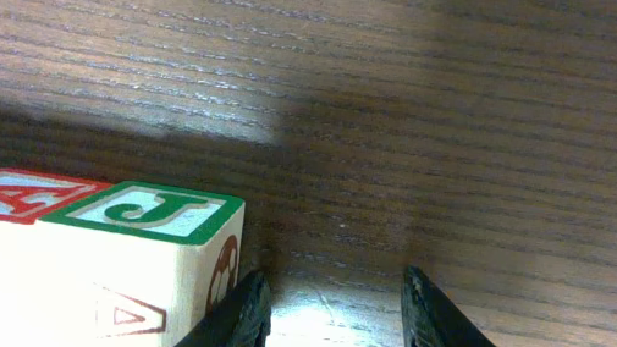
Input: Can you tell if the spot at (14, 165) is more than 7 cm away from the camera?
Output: yes
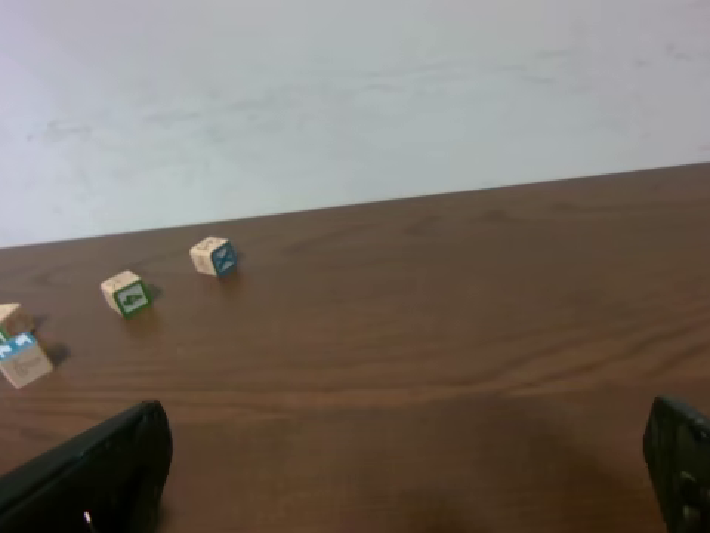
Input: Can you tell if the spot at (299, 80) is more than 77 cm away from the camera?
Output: no
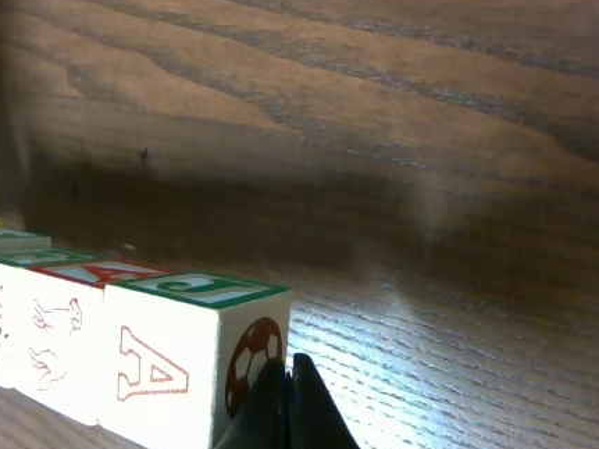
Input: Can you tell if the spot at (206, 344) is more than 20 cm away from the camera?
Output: no
